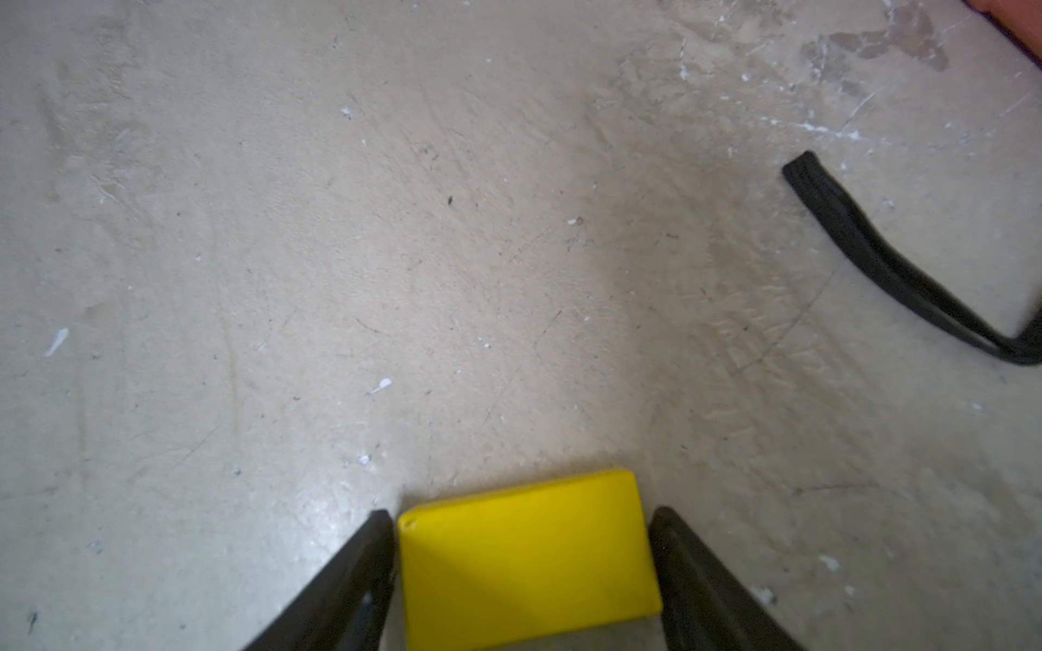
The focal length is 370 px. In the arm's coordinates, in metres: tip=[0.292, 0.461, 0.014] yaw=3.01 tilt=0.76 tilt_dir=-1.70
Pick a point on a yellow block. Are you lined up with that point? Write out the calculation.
Yellow block: at (525, 563)
Going straight down, the gripper lands at: (516, 533)
Offset right in the picture ≈ 0.003 m
Offset up in the picture ≈ -0.004 m
Picture right, in the arm's axes = (cos(yaw), sin(yaw)) = (cos(3.01), sin(3.01)) = (-0.991, 0.131)
Picture up, in the arm's axes = (-sin(yaw), cos(yaw)) = (-0.131, -0.991)
Move = offset right * picture right + offset up * picture up = 0.003 * (-0.991, 0.131) + (-0.004) * (-0.131, -0.991) = (-0.002, 0.004) m
Goal = tip + move = (0.292, 0.461) + (-0.002, 0.004) = (0.290, 0.465) m
Length of the move = sqrt((-0.002)^2 + 0.004^2) = 0.004 m
Lined up (within 0.02 m)? 0.004 < 0.02, so yes
